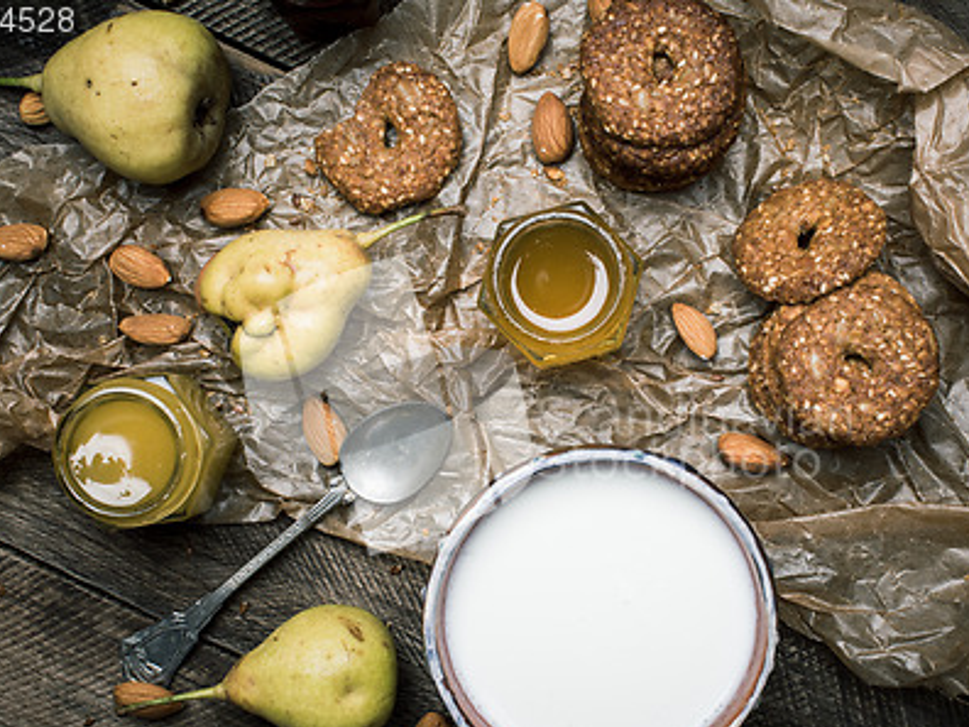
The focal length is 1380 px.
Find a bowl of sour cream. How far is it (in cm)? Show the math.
Location: (600, 620)
Opposite edges: (429, 667), (767, 571)
Apparent span = √((767 − 429)² + (667 − 571)²) = 351 px
Actual span ≈ 11.5 cm
Distance = focal length × actual span / apparent span = 1380 × 11.5 / 351 = 45.2 cm
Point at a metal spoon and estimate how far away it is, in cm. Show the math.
Location: (363, 473)
Opposite edges: (126, 676), (444, 412)
Apparent span = √((444 − 126)² + (676 − 412)²) = 413 px
Actual span ≈ 15.7 cm
Distance = focal length × actual span / apparent span = 1380 × 15.7 / 413 = 52.5 cm
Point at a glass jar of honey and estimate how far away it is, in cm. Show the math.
Location: (143, 451)
Opposite edges: (55, 461), (236, 439)
Apparent span = √((236 − 55)² + (461 − 439)²) = 182 px
Actual span ≈ 6.7 cm
Distance = focal length × actual span / apparent span = 1380 × 6.7 / 182 = 50.8 cm
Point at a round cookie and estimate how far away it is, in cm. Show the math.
Location: (857, 365)
Opposite edges: (801, 436), (909, 297)
Apparent span = √((909 − 801)² + (436 − 297)²) = 176 px
Actual span ≈ 6.3 cm
Distance = focal length × actual span / apparent span = 1380 × 6.3 / 176 = 49.4 cm
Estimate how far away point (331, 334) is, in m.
0.516
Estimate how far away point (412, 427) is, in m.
0.526
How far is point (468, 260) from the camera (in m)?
0.533
